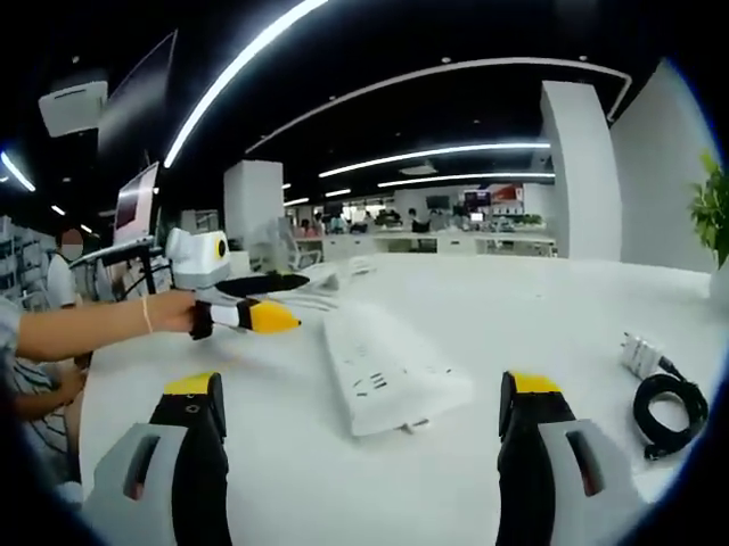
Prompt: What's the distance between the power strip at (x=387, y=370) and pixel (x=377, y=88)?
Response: 335.3 cm or so.

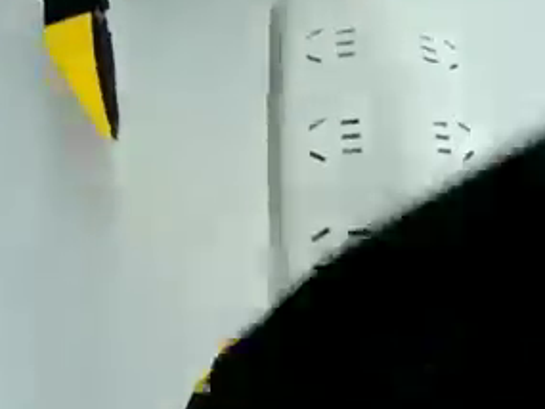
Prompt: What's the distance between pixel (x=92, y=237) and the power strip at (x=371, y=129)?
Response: 14.9 cm or so.

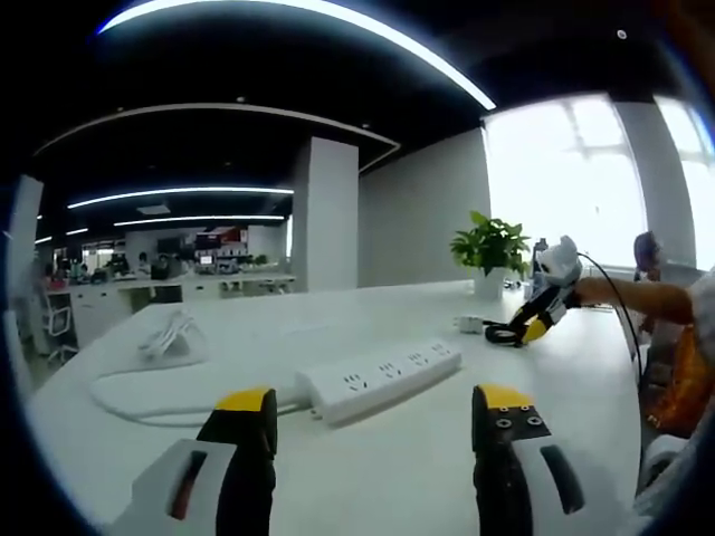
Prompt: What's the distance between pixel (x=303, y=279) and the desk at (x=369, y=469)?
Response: 321.7 cm or so.

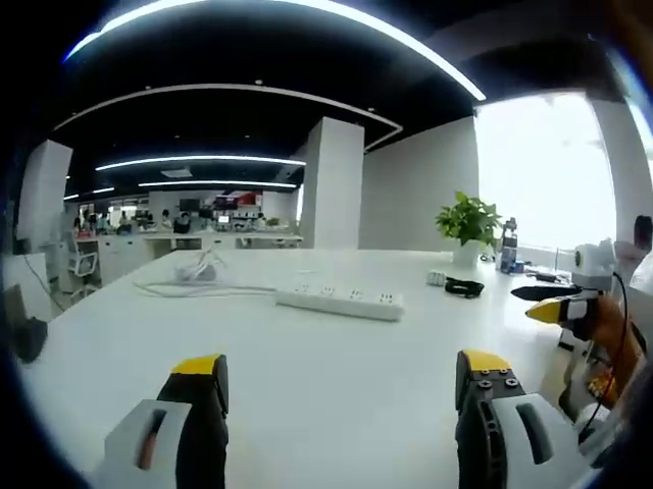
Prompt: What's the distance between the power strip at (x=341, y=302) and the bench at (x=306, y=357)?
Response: 12.4 cm or so.

